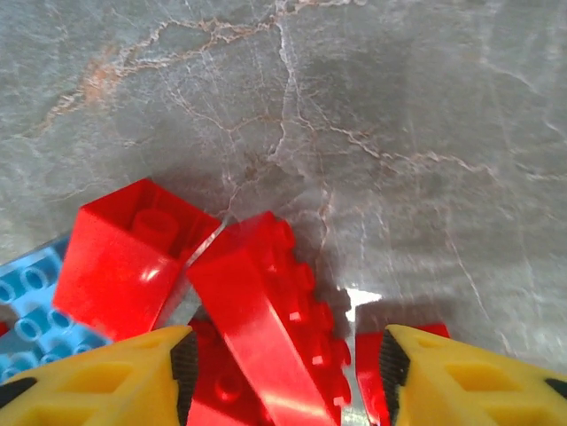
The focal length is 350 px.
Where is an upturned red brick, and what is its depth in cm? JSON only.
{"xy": [125, 266], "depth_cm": 9.6}
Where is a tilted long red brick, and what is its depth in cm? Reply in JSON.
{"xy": [257, 328], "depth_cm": 9.3}
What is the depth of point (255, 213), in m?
0.118
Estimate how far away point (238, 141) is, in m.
0.111
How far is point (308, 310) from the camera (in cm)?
10.3
